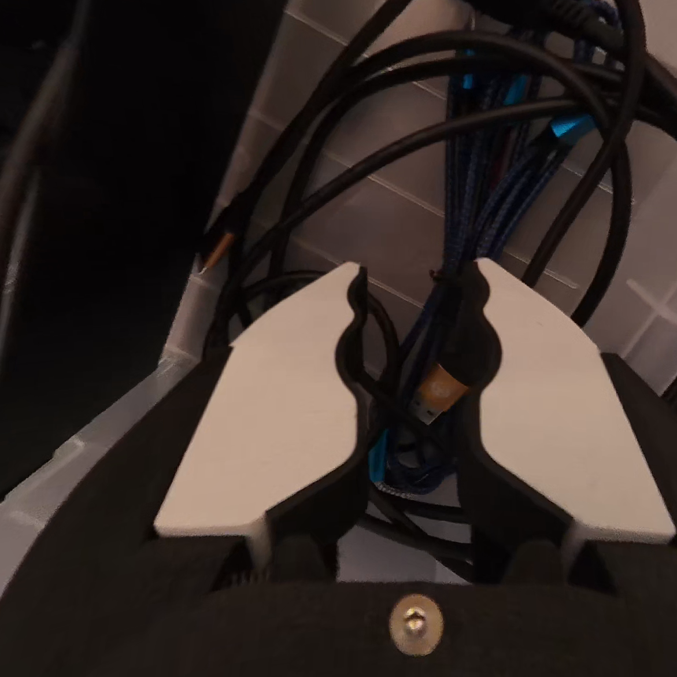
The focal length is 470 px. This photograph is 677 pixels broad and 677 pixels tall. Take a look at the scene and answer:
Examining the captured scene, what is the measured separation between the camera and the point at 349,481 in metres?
0.073

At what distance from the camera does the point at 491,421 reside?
7.6 cm

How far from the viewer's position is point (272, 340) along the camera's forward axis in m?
0.100

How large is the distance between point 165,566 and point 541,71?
0.127 meters

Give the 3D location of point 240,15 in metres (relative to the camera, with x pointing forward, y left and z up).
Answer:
(0.124, 0.025, 0.087)

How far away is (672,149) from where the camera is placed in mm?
130

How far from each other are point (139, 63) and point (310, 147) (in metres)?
0.063

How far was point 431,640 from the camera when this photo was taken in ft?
0.170

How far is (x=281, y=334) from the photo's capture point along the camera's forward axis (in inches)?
3.97

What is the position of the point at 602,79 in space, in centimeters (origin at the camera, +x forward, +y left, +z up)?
(9.9, -6.4, 6.4)

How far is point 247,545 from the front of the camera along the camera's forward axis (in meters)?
0.068

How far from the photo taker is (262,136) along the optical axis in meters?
0.167

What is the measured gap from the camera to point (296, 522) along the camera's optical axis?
0.231 feet

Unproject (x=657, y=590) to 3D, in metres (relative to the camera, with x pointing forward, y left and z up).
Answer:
(0.053, -0.039, -0.030)
